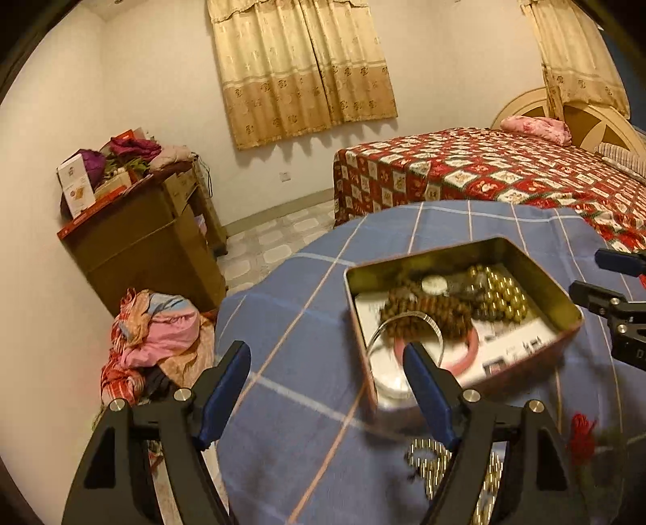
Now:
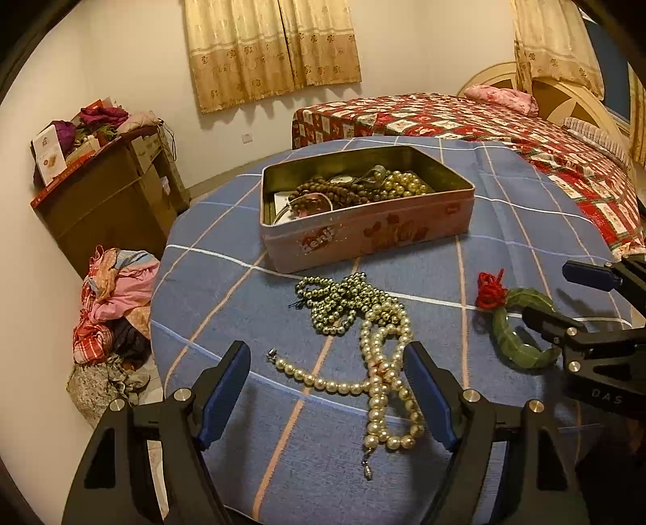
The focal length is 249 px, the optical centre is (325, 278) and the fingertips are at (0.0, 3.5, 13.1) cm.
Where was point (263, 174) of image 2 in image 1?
[346, 278]
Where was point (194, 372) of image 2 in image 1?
out of view
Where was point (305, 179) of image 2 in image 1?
[391, 281]
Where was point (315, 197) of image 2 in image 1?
[413, 319]
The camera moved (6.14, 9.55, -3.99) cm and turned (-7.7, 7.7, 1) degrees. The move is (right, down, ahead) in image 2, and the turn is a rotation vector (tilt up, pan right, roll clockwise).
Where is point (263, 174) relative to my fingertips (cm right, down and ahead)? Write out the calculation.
Same point in image 1: (346, 278)
Lens distortion: too large to triangulate
Estimated depth ~ 26.4 cm
Right of the camera ~ -7.2 cm
Down from the camera ~ -12.0 cm
From the fingertips = (right, down, depth) - fingertips = (-7.2, -12.0, 26.4) - (0.0, 3.5, 13.1) = (-7.2, -15.5, 13.3) cm
Would closing now pinch that exact spot? no
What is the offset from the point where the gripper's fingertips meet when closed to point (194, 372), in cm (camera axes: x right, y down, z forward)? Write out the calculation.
Same point in image 1: out of view, so can't triangulate
Estimated depth ~ 13.9 cm
Right of the camera ~ -8.7 cm
Down from the camera ~ 6.2 cm
From the fingertips = (right, down, depth) - fingertips = (-8.7, 6.2, 13.9) - (0.0, 3.5, 13.1) = (-8.7, 2.7, 0.8) cm
Would closing now pinch that exact spot? no
